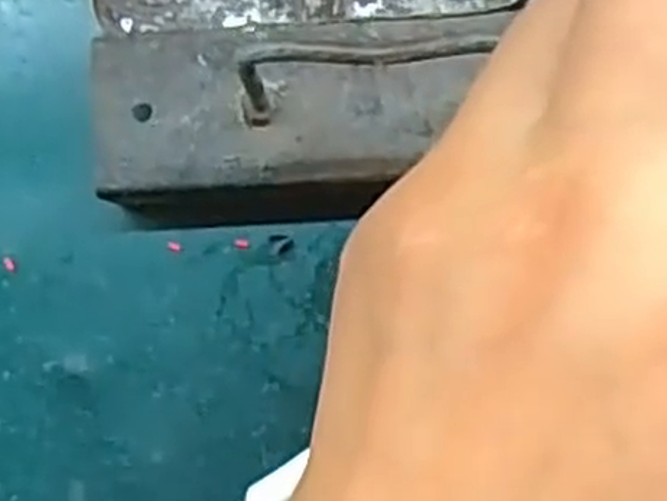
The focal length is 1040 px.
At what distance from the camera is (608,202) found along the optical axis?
0.132m

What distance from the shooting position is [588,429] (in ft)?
0.424

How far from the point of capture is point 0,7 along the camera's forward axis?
0.277 meters

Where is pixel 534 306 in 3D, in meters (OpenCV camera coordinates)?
(0.026, 0.007, 0.134)

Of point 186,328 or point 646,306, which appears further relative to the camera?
point 186,328

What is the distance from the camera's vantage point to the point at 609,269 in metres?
0.129

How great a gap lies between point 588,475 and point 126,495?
0.552 feet

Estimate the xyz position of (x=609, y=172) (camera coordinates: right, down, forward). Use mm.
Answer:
(36, -10, 133)

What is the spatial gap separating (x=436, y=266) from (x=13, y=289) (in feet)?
0.528

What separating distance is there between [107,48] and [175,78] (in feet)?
0.060

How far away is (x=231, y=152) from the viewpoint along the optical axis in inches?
9.83

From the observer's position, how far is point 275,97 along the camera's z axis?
0.815ft

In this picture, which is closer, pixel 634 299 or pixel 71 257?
pixel 634 299

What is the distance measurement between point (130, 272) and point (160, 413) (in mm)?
37

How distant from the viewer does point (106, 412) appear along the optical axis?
0.893 ft

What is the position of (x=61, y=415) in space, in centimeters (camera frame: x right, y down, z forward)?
(-6.9, 4.2, 27.3)

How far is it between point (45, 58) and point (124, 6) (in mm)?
29

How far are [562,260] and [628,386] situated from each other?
18 mm

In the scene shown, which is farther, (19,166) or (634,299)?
(19,166)

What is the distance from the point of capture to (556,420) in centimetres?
13.2

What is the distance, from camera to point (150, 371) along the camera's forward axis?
0.272 m
